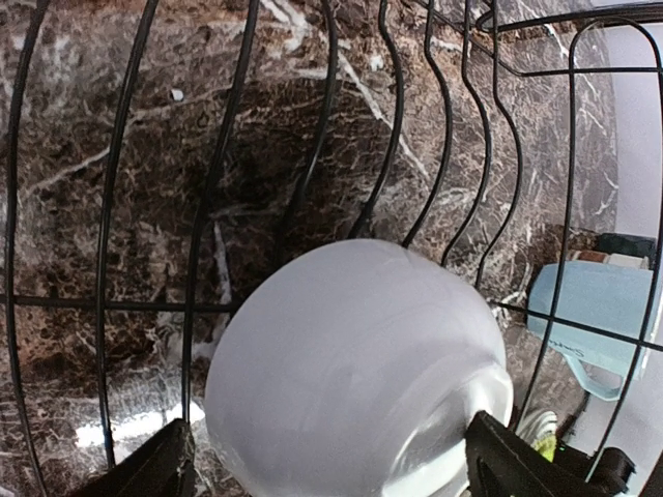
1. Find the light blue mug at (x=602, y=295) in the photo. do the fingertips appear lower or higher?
Lower.
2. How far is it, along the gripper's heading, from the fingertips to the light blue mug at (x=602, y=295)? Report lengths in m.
0.108m.
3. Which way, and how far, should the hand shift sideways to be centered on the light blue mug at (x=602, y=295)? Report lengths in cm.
19.9cm to the right.
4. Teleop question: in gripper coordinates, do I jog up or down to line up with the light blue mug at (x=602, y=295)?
Down.
